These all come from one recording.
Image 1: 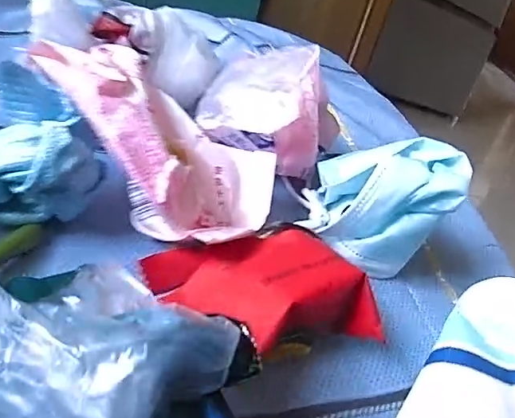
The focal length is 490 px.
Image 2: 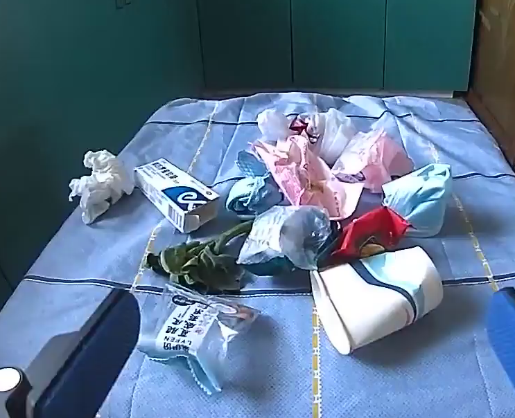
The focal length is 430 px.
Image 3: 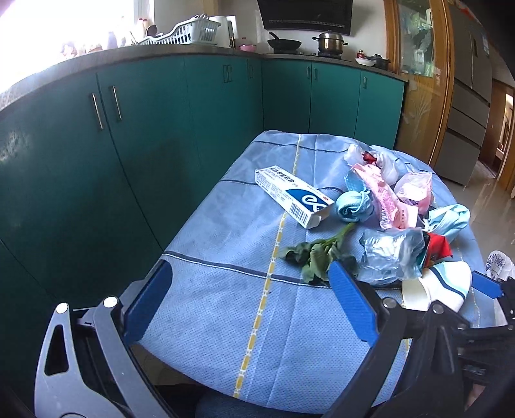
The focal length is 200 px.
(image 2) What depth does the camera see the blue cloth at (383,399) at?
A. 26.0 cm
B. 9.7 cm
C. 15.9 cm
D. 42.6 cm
A
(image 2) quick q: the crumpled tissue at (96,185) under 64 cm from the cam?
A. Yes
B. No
A
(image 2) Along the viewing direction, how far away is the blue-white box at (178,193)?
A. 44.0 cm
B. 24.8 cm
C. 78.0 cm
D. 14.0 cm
A
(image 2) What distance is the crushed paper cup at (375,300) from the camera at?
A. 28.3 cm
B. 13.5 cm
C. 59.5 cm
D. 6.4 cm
A
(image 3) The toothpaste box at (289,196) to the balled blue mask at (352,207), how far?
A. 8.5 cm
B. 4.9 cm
A
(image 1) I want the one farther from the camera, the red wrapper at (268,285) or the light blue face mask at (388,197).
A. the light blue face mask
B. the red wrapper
A
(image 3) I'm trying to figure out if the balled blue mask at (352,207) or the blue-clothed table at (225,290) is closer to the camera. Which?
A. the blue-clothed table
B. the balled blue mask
A
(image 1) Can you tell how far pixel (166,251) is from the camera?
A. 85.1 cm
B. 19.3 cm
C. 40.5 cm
B
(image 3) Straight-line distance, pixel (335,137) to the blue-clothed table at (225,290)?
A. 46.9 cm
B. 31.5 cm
A
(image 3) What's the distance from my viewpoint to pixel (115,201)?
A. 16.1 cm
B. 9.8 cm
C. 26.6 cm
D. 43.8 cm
D
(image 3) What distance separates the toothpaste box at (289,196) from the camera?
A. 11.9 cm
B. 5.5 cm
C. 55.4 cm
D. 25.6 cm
D
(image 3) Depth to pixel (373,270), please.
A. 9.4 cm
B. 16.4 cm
B
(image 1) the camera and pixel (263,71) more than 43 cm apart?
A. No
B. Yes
A
